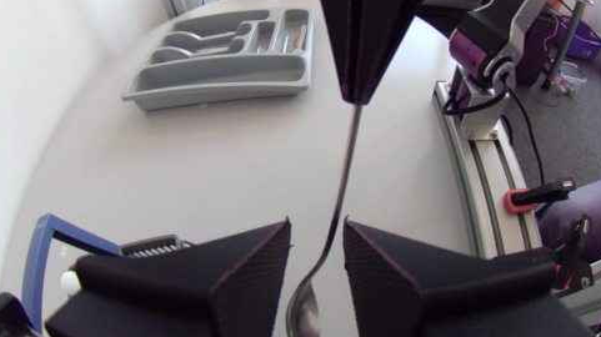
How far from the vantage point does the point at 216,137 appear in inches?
16.95

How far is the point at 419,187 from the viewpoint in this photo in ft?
1.111

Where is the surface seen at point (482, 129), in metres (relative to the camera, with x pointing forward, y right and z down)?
(0.311, 0.237, -0.049)

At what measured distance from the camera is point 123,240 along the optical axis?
13.81 inches

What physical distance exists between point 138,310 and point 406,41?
60.4cm

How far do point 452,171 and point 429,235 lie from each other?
10.0cm

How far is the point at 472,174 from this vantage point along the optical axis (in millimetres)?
293

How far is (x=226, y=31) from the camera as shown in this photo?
0.608m

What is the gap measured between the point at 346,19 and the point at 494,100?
11.39 inches

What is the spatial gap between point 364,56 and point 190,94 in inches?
17.12

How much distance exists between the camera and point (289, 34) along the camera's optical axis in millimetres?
563

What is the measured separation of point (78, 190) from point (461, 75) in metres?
0.664

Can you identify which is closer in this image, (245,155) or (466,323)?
(466,323)

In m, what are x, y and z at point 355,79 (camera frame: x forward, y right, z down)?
(0.090, 0.018, -0.030)

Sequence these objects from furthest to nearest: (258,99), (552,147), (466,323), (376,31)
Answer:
(552,147) → (258,99) → (376,31) → (466,323)

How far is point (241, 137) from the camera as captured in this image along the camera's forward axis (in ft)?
1.389

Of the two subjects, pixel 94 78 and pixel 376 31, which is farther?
pixel 94 78

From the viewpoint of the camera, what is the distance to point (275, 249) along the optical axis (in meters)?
0.087

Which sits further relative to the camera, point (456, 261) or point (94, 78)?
point (94, 78)

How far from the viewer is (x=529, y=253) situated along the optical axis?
0.219 m

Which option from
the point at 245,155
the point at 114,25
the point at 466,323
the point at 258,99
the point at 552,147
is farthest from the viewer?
the point at 552,147

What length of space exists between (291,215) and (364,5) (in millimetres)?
287

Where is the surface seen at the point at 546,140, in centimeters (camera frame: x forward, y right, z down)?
(110.2, 132.9, -13.1)
